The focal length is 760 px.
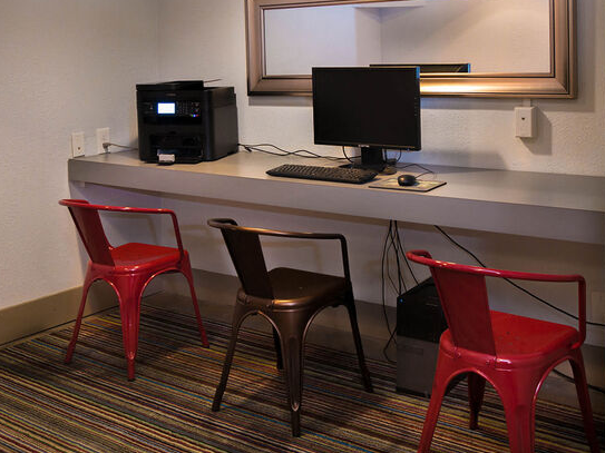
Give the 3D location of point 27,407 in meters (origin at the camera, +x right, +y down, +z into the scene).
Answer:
(-1.01, 0.67, 2.82)

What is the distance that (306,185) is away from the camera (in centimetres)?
287

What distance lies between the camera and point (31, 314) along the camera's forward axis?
3528 mm

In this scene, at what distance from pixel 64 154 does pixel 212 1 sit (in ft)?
3.34

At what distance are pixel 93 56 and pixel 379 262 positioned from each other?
169 centimetres

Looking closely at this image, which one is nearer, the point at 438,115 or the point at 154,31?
the point at 438,115

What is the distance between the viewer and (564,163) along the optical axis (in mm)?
2799

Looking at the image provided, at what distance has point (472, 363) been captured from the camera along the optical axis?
2.07m

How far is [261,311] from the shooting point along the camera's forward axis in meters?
2.55

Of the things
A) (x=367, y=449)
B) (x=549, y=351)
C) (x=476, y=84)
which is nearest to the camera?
(x=549, y=351)

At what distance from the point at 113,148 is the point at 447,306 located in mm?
2290

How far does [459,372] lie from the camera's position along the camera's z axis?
2092 mm

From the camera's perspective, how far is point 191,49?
12.6ft

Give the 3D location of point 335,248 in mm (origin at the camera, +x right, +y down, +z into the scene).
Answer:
(152, 101, 3457)

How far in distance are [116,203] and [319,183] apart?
1.41 meters

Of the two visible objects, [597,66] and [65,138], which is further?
[65,138]

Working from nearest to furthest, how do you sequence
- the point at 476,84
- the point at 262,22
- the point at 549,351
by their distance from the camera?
the point at 549,351 < the point at 476,84 < the point at 262,22

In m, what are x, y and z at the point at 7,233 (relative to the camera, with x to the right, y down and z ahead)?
(-1.31, 0.03, 3.39)

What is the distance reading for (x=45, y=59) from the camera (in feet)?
11.3

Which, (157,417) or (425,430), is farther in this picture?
(157,417)

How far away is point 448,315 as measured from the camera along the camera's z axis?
207 cm

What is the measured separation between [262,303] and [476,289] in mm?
816

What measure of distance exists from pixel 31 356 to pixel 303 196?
1414 millimetres
